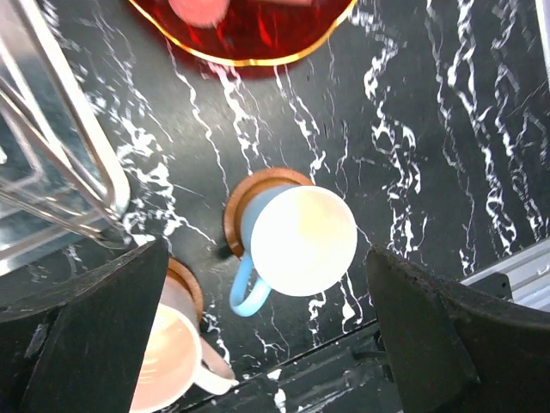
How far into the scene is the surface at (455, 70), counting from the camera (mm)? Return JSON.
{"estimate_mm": 389}
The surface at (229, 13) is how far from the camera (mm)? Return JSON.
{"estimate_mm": 321}
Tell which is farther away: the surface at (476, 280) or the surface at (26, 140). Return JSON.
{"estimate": "surface at (476, 280)"}
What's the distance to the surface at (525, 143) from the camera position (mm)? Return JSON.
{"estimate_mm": 425}
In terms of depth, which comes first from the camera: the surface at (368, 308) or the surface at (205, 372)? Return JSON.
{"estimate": "surface at (205, 372)"}
